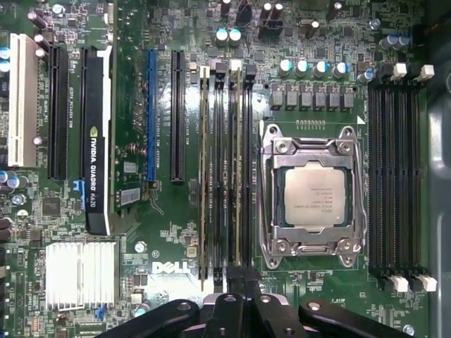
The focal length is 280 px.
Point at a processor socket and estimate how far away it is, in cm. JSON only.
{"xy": [313, 198], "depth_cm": 19.5}
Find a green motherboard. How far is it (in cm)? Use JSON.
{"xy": [173, 268], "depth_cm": 19.5}
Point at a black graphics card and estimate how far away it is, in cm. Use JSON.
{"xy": [96, 151], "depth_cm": 12.6}
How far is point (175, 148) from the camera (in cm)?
19.3
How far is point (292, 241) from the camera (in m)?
0.20
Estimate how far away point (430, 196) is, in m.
0.21
